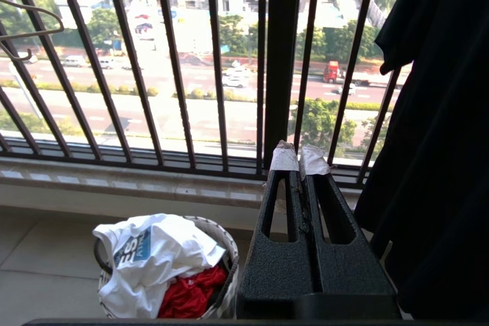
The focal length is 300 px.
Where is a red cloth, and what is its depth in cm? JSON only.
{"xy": [184, 304], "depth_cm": 73.9}
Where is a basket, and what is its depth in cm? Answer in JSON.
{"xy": [222, 309], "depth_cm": 80.5}
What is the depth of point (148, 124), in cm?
101.7
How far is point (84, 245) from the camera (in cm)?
122.9
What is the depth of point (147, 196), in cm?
113.0
